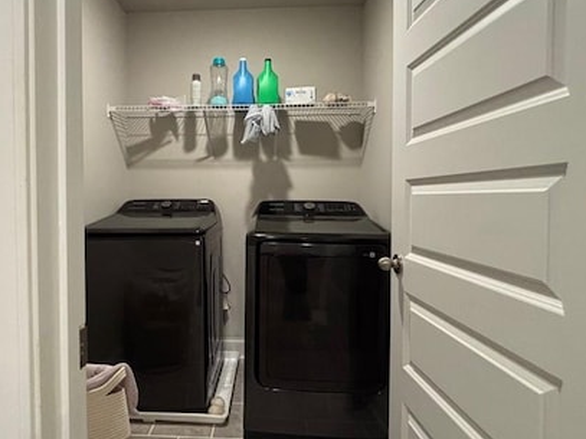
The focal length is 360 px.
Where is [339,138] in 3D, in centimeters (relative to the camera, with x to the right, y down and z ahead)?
(29, -56, 253)

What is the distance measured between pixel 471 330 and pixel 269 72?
185 centimetres

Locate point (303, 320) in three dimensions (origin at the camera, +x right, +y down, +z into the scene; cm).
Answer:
(3, 47, 172)

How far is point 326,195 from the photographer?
2.56 m

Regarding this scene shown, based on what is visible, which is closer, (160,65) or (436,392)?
(436,392)

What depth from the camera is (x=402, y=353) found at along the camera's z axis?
4.28 feet

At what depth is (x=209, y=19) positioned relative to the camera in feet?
7.84

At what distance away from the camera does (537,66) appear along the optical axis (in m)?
0.74

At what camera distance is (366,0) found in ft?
7.85

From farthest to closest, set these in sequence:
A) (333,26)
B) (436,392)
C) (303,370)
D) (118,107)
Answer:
(333,26), (118,107), (303,370), (436,392)

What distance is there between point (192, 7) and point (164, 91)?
59cm

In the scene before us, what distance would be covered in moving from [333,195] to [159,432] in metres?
1.76

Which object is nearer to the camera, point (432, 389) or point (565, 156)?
point (565, 156)

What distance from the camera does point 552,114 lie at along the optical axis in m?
0.72

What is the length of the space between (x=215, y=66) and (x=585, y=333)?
7.33 feet

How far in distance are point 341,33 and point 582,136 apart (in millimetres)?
2163

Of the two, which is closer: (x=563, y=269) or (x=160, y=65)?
(x=563, y=269)

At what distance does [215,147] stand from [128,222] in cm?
84

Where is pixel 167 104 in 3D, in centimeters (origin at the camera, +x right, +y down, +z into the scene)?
(-80, -72, 211)

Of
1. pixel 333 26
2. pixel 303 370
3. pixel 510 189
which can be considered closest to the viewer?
pixel 510 189

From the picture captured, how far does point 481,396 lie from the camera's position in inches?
35.7

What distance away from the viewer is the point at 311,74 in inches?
98.5

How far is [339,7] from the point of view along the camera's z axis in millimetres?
2480
